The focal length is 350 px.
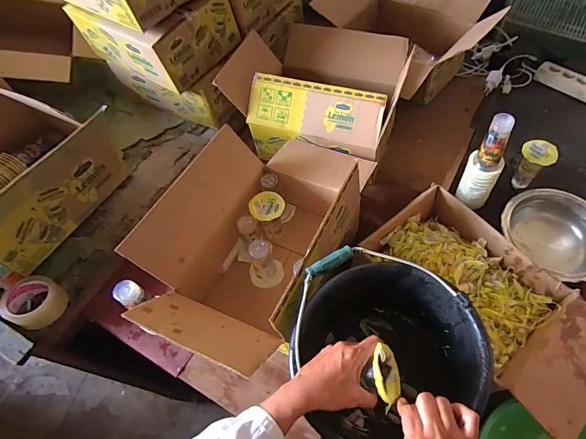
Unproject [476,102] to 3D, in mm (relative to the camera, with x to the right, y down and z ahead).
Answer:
(559, -356, 1034)

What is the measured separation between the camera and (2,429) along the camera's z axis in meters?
1.267

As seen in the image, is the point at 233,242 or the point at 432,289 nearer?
the point at 432,289

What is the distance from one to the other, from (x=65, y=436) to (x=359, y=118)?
1.460 metres

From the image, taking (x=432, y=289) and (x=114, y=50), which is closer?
(x=432, y=289)

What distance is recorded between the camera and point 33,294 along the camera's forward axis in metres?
0.777

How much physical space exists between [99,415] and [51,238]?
855 millimetres

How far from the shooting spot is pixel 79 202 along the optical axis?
867mm

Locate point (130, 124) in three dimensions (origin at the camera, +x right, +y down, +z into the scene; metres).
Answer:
(-0.475, -0.280, 1.122)

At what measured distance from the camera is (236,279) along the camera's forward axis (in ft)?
2.650

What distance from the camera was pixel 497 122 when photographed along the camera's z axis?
66.1 centimetres

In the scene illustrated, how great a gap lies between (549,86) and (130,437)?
180.7 cm

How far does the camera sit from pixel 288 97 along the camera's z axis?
863 mm

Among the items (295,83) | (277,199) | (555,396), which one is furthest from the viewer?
(295,83)

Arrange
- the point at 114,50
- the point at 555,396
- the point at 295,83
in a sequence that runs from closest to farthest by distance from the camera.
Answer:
the point at 555,396, the point at 295,83, the point at 114,50

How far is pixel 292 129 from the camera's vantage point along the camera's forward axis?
0.873 metres

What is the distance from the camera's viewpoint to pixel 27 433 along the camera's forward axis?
1.282 metres

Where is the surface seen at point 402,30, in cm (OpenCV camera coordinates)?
(36.8, -62.5, 116.4)

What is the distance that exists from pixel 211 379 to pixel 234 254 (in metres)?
0.264

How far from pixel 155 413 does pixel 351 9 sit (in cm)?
153.4

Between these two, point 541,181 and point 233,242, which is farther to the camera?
point 541,181

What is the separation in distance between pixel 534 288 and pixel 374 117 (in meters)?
0.488

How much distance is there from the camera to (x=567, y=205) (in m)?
0.750
